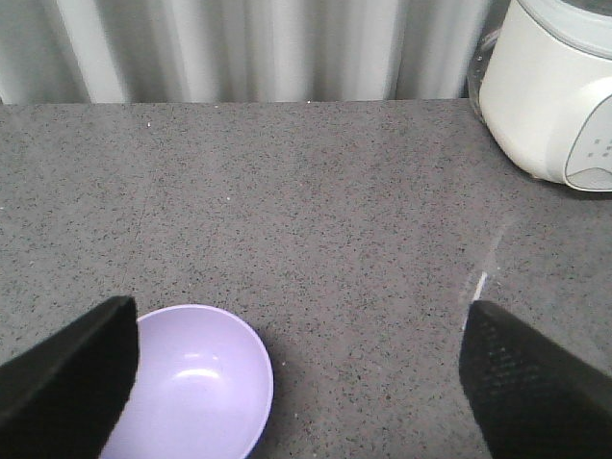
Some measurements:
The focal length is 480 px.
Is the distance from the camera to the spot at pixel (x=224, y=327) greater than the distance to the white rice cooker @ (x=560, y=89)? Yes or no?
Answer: no
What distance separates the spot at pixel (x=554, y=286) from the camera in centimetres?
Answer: 46.6cm
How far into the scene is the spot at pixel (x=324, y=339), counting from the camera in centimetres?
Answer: 42.6cm
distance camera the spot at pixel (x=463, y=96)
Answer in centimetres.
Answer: 69.2cm
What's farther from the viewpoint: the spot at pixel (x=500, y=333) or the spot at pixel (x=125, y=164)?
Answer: the spot at pixel (x=125, y=164)
